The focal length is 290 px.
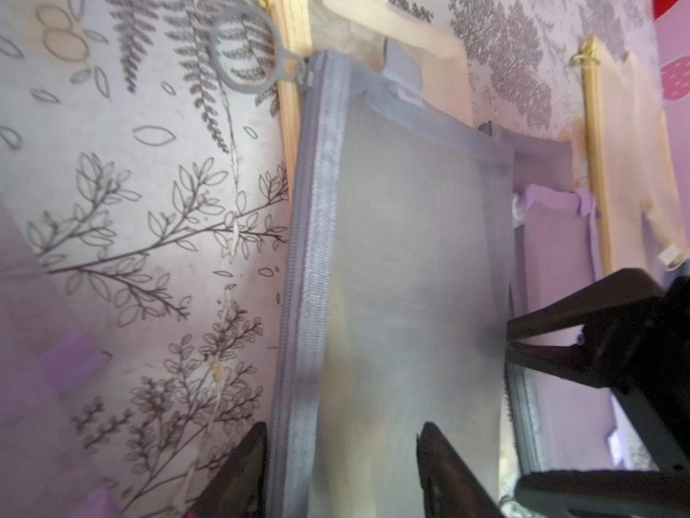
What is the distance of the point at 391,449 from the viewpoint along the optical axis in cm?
11.7

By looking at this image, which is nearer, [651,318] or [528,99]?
[651,318]

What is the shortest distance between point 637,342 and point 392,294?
0.369 feet

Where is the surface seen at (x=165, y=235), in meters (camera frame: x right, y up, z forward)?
(-0.055, 0.007, 0.089)

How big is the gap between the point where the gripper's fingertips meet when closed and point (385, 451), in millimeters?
33

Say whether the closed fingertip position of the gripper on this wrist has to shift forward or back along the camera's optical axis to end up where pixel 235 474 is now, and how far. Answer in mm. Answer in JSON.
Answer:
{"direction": "back", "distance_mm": 22}

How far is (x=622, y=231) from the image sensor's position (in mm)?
279

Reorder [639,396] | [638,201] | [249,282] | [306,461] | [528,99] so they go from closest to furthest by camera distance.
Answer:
[306,461] < [249,282] < [639,396] < [528,99] < [638,201]

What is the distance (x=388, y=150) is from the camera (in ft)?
0.417

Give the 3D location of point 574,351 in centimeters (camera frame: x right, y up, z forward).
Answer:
(11.7, -4.4, 14.5)

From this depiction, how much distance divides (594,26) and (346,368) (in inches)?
16.80

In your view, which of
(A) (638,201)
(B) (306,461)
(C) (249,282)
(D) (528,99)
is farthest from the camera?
(A) (638,201)

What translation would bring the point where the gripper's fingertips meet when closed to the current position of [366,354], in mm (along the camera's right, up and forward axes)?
(8, 17, 23)

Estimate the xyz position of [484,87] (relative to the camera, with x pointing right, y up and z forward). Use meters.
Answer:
(0.090, 0.103, 0.190)

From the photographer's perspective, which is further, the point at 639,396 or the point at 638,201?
the point at 638,201

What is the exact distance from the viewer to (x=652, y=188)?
0.963 ft

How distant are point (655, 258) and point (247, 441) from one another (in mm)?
445

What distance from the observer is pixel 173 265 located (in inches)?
3.53

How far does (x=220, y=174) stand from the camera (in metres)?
0.099

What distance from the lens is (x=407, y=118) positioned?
0.131 meters

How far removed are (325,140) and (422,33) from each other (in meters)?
0.113

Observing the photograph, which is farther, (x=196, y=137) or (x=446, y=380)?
(x=446, y=380)

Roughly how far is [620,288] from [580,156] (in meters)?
0.195

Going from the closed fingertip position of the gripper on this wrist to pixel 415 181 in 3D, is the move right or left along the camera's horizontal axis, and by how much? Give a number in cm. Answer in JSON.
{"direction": "right", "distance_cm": 3.2}

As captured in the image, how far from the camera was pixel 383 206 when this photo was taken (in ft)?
0.409

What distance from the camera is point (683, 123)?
483 millimetres

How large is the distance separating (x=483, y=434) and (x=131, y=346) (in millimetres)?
166
